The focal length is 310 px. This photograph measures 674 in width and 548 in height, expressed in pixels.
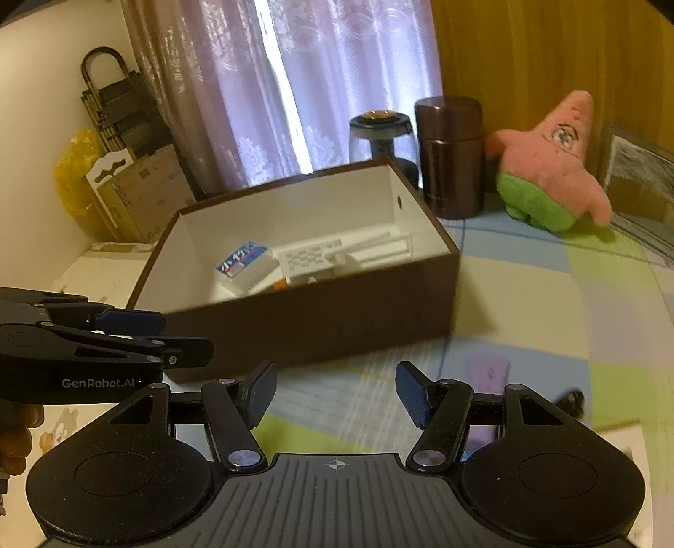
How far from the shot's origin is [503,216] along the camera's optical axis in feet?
1.555

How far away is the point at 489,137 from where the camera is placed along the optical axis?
0.435 metres

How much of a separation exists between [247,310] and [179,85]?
195.2 centimetres

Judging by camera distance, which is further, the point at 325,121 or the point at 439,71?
the point at 325,121

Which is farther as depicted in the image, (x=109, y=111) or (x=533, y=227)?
(x=109, y=111)

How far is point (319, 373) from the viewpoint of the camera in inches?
13.11

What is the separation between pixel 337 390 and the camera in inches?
12.37

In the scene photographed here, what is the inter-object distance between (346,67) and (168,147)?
3.274 ft

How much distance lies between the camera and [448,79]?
420 millimetres

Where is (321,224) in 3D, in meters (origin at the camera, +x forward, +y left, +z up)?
(0.495, 0.024, 0.109)

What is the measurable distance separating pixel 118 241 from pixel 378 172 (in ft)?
5.308

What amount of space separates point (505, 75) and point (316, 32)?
113.9cm

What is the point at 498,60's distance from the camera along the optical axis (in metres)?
0.357

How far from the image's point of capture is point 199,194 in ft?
6.529

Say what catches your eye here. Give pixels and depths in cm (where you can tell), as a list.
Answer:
- dark lid (380, 121): 44.6 cm
- pink star plush (552, 168): 34.7 cm
- yellow bag (71, 177)
- blue-labelled case (242, 261): 45.1 cm
- brown metal canister (450, 155): 42.5 cm
- purple card (484, 374): 28.9 cm

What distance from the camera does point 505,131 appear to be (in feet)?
1.366

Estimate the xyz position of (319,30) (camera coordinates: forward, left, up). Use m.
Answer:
(1.056, 0.073, 1.181)

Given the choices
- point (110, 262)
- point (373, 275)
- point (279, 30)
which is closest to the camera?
point (373, 275)
